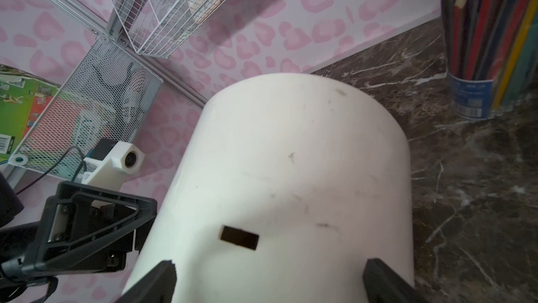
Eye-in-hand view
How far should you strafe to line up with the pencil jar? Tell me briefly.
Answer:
Around 7.0 inches to the right.
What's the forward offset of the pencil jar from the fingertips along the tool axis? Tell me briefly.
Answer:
About 4.9 inches.
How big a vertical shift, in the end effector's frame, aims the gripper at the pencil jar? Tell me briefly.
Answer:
Estimate: 4.4 inches up.
